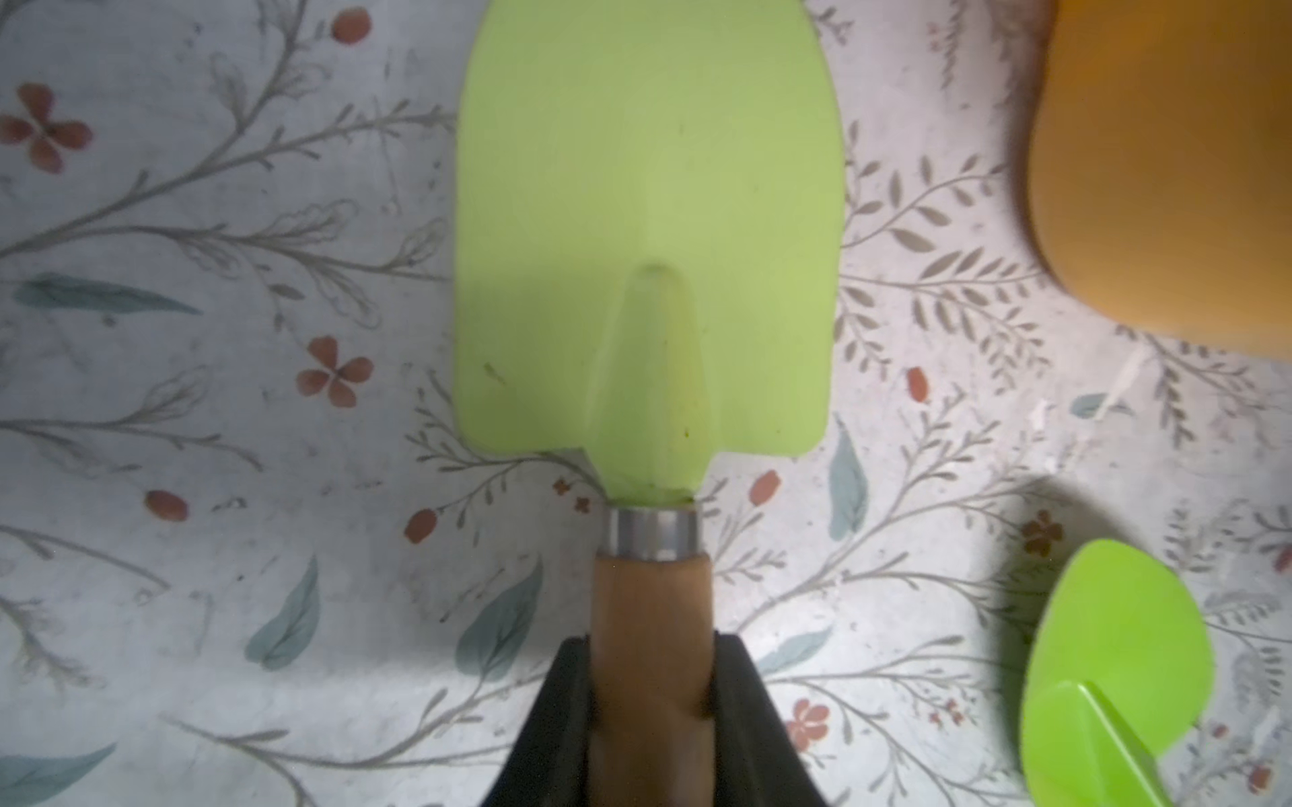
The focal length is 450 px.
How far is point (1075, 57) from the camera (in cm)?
10.1
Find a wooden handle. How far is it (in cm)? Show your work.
Position in the image: (653, 600)
Endpoints: (591, 681), (710, 681)
Apparent size = 710 - 591 = 119 px
Actual size: about 2.1 cm
Distance from the camera = focal length * actual size / apparent size = 450 * 2.1 / 119 = 7.9 cm
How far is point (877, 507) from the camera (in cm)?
12.1
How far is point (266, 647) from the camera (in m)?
0.099
